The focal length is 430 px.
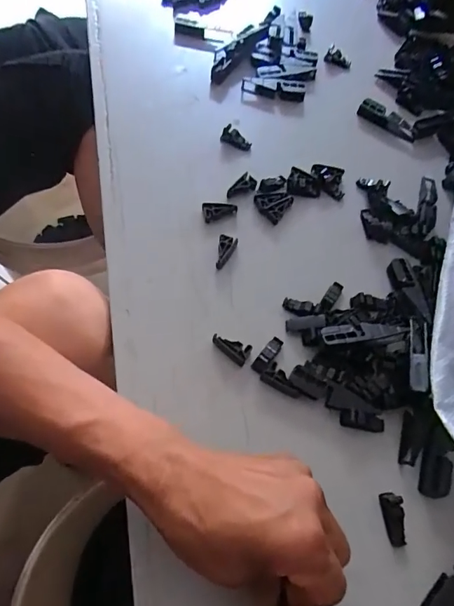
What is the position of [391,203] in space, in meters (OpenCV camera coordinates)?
(0.147, -0.089, 0.387)

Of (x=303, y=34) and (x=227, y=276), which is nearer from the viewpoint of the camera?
(x=227, y=276)

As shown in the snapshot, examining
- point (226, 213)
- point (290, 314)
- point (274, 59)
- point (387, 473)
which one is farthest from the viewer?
point (274, 59)

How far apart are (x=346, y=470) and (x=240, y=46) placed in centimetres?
43.9

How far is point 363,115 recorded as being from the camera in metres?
0.447

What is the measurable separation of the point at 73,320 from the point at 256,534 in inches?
7.46

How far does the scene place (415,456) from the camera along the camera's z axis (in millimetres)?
293

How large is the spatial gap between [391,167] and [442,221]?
7.8 centimetres

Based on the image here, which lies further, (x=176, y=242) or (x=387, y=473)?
(x=176, y=242)

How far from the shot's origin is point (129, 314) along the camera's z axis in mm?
326

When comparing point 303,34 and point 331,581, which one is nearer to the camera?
point 331,581

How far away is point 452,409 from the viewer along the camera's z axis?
0.287m

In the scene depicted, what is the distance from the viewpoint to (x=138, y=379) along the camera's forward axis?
0.308 meters

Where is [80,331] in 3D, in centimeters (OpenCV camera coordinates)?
(-10.5, 2.0, 31.0)

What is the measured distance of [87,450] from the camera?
22.3 cm

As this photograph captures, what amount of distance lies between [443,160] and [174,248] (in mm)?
284

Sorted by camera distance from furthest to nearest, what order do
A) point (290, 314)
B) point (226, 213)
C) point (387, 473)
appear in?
1. point (226, 213)
2. point (290, 314)
3. point (387, 473)

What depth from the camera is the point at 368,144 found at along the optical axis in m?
0.432

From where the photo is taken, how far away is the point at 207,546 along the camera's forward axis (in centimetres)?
21.1

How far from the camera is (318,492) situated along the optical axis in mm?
221

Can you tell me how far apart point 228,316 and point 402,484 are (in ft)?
0.540

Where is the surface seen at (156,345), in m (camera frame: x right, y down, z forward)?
(-0.052, 0.031, 0.319)

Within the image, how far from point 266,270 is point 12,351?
0.637 ft
